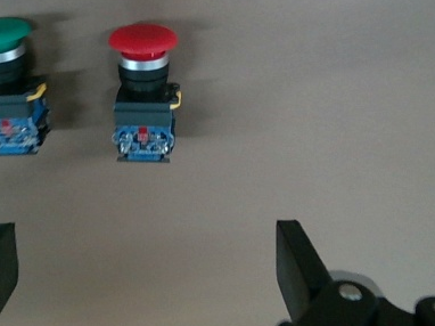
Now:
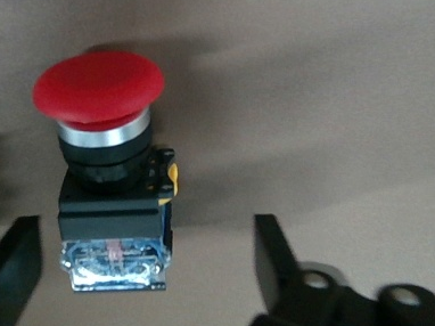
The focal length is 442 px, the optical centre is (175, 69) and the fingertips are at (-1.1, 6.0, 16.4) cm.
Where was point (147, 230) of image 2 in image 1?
[162, 122]
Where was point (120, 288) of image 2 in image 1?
[144, 159]
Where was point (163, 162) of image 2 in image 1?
[173, 89]
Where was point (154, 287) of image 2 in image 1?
[163, 160]
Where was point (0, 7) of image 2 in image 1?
out of view
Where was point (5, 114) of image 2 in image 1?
[83, 58]
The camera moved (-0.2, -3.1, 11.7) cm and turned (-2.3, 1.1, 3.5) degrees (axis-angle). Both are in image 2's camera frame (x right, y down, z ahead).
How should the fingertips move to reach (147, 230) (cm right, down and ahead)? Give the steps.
Same point in image 1: (162, 122)
Lens distortion: small
With the camera's turn undone = (162, 122) rotated by (2.3, -1.1, -3.5) degrees = (156, 105)
Disparity in y = 105 - 230 = -125 px
Pixels from centre = 105 - 69 = 36 px
Depth = (focal length · move down - pixels from centre · move ahead) / disparity = (442 · (-3.1) - 36 · 11.7) / (-125) = (-1370.2 - 421.2) / (-125) = -1791.4 / (-125) = 14.3 cm
Right of the camera = (x - centre x) · depth / focal length = (147 - 175) · 14.3 / 442 = -0.9 cm
Down from the camera = (y - centre y) · depth / focal length = (230 - 69) · 14.3 / 442 = 5.2 cm
Offset = (right, down, depth) - fingertips = (-0.9, 5.2, 14.3) - (-1.1, 6.0, 16.4) = (0.2, -0.8, -2.1) cm
Would closing now pinch that exact spot? yes
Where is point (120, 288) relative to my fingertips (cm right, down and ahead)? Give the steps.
Same point in image 1: (144, 159)
Lens distortion: small
With the camera's turn undone = (144, 159) rotated by (2.3, -1.1, -3.5) degrees = (141, 143)
Disparity in y = 143 - 288 = -145 px
Pixels from centre = 143 - 69 = 74 px
Depth = (focal length · move down - pixels from centre · move ahead) / disparity = (442 · (-3.1) - 74 · 11.7) / (-145) = (-1370.2 - 865.8) / (-145) = -2236 / (-145) = 15.4 cm
Right of the camera = (x - centre x) · depth / focal length = (120 - 175) · 15.4 / 442 = -1.9 cm
Down from the camera = (y - centre y) · depth / focal length = (288 - 69) · 15.4 / 442 = 7.6 cm
Offset = (right, down, depth) - fingertips = (-1.9, 7.6, 15.4) - (-1.1, 6.0, 16.4) = (-0.8, 1.6, -1.0) cm
Would closing now pinch that exact spot? maybe
